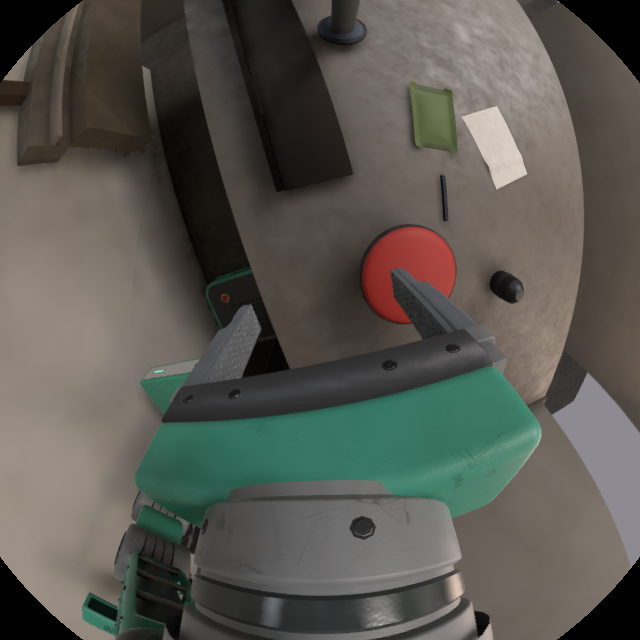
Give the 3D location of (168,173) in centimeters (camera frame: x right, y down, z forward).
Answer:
(-88.4, -85.5, 102.1)

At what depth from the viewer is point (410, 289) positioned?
13.4 centimetres

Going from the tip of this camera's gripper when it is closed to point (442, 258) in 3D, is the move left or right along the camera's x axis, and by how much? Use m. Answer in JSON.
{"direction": "right", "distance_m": 0.233}

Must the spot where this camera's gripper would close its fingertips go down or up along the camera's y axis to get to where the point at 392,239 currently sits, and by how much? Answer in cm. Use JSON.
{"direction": "up", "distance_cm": 12.9}

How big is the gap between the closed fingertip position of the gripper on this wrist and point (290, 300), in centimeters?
39.1

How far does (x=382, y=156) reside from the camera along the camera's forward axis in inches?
16.23

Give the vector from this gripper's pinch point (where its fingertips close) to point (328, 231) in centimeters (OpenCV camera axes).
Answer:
(1.6, -17.5, 30.8)

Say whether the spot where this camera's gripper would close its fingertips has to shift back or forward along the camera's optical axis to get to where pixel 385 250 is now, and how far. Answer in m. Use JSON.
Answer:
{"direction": "forward", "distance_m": 0.222}

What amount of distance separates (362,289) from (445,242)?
192mm

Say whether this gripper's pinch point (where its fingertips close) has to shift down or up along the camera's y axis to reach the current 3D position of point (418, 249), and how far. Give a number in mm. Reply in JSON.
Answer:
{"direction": "up", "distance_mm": 115}

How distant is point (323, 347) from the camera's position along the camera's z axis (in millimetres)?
629

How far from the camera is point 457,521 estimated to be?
0.549 metres

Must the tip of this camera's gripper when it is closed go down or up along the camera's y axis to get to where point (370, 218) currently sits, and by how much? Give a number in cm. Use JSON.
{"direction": "up", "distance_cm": 20.3}

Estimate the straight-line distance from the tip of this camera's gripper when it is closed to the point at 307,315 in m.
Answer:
0.402

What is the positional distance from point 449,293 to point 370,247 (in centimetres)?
19.4

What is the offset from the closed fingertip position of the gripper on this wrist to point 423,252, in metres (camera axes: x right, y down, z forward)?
(0.190, -0.110, 0.221)

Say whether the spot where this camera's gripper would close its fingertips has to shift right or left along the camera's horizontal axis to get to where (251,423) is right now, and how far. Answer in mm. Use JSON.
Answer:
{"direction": "left", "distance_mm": 21}

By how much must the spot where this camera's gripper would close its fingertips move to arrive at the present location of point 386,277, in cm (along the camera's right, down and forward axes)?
(12.2, -6.4, 24.5)

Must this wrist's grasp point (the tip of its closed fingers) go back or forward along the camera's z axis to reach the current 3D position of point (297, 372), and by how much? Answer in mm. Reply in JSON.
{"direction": "back", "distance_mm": 109}

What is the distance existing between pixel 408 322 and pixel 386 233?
0.190m
